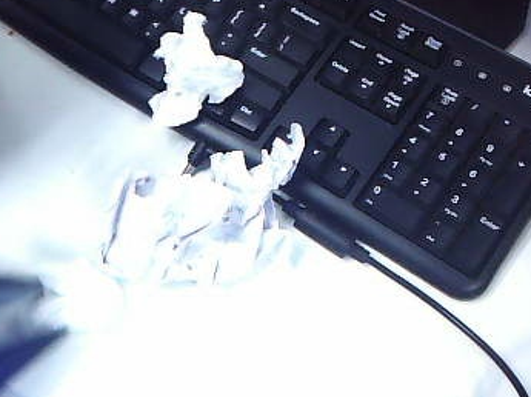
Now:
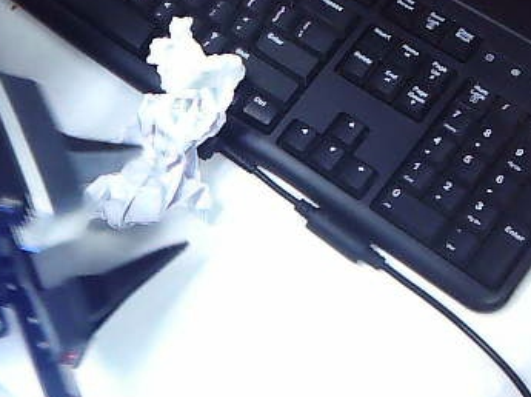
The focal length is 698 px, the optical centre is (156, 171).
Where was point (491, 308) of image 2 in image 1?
[472, 295]
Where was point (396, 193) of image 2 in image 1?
[377, 190]
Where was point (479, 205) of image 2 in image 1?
[455, 198]
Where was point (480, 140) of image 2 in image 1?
[453, 139]
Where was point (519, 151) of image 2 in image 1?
[489, 147]
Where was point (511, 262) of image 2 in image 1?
[488, 250]
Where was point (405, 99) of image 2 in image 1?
[381, 103]
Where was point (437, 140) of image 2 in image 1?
[413, 140]
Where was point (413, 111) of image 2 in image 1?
[388, 114]
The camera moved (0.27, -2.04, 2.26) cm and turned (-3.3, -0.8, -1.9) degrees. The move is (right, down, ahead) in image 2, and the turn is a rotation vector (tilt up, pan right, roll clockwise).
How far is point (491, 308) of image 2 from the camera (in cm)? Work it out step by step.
Match in image 1: (472, 295)
Lens distortion: small
Without the rotation = (472, 295) rotated by (3.3, 0.8, 1.9) degrees = (477, 265)
Disparity in y = 265 − 308 = -43 px
Pixels from centre = 265 − 171 = 94 px
Depth = (focal length × move down − pixels from centre × move ahead) / disparity = (698 × (-2.04) − 94 × 2.26) / (-43) = (-1423.92 − 212.44) / (-43) = -1636.36 / (-43) = 38.1 cm
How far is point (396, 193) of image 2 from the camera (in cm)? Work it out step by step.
Match in image 1: (377, 190)
Lens distortion: small
Without the rotation = (377, 190) rotated by (3.3, 0.8, 1.9) degrees = (388, 157)
Disparity in y = 157 − 193 = -36 px
Pixels from centre = 157 − 171 = -14 px
Depth = (focal length × move down − pixels from centre × move ahead) / disparity = (698 × (-2.04) − (-14) × 2.26) / (-36) = (-1423.92 − (-31.64)) / (-36) = -1392.28 / (-36) = 38.7 cm
